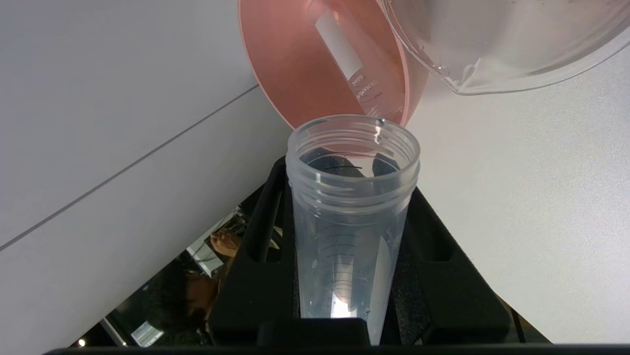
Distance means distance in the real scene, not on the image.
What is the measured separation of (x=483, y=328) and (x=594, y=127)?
7.91 inches

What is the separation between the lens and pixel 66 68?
0.227 metres

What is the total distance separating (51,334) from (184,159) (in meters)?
0.332

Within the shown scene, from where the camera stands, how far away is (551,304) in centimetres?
30.7

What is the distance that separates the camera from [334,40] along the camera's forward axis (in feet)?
0.728

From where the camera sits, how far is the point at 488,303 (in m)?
0.066

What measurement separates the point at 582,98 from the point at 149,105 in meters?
0.346

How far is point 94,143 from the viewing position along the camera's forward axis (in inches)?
11.44

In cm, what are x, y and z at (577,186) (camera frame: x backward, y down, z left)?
(-22.2, 0.8, -18.8)

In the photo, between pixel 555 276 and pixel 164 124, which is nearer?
pixel 555 276

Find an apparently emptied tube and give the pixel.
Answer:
(352, 206)

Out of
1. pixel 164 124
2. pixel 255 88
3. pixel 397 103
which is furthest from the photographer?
pixel 255 88

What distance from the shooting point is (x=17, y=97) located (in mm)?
216

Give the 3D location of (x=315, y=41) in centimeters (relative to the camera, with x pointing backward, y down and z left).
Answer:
(-27.2, -11.5, -0.3)

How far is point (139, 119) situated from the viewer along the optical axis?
313 mm

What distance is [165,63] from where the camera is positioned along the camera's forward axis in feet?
0.963

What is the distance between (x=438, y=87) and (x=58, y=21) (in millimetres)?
271
